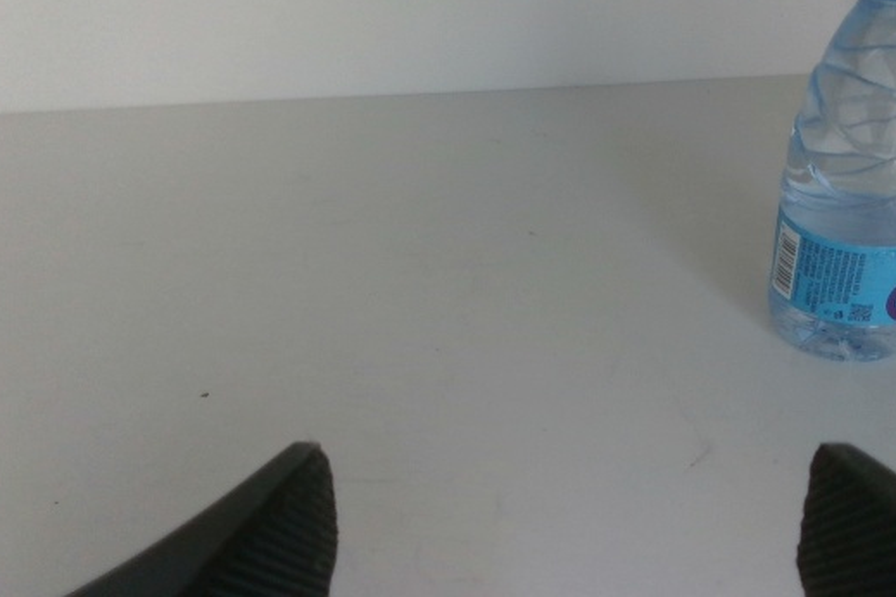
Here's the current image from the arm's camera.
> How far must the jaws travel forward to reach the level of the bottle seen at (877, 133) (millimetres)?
181 millimetres from the fingertips.
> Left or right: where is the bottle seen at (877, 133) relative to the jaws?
right
